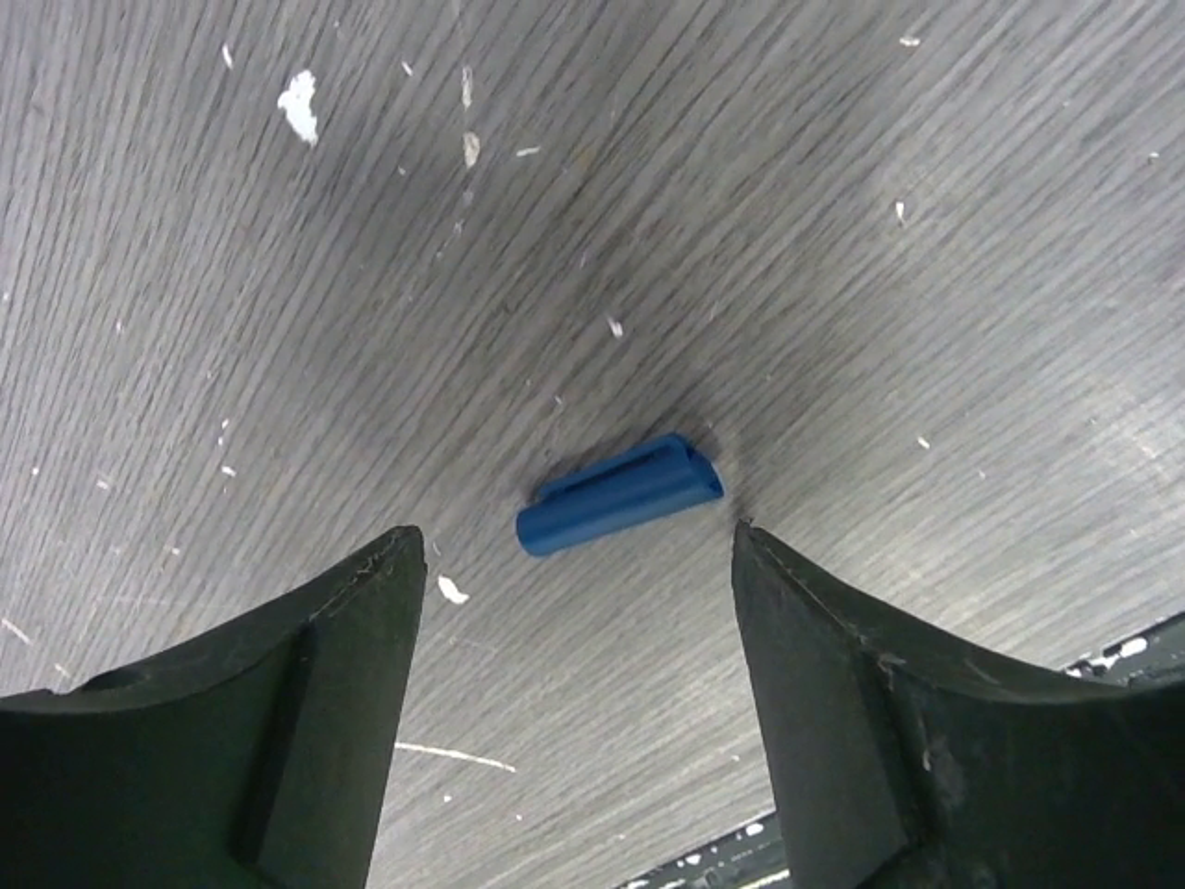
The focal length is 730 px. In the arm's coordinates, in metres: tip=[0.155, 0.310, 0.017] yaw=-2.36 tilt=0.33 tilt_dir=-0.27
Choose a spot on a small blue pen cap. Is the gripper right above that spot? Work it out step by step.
Small blue pen cap: at (660, 476)
Going straight down, the gripper lands at: (572, 540)
Error right in the image ≈ 0.017 m
Error up in the image ≈ 0.017 m
Image right, in the arm's axes = (cos(yaw), sin(yaw)) = (cos(-2.36), sin(-2.36)) = (-0.710, -0.704)
Image up, in the arm's axes = (-sin(yaw), cos(yaw)) = (0.704, -0.710)
Move = error right × image right + error up × image up = 0.017 × (-0.710, -0.704) + 0.017 × (0.704, -0.710) = (0.000, -0.024) m
New position = tip + move = (0.155, 0.310) + (0.000, -0.024) = (0.155, 0.286) m
Distance to move = √(0.000² + (-0.024)²) = 0.024 m
Lined up (within 0.02 m)? 0.024 ≥ 0.02, so no
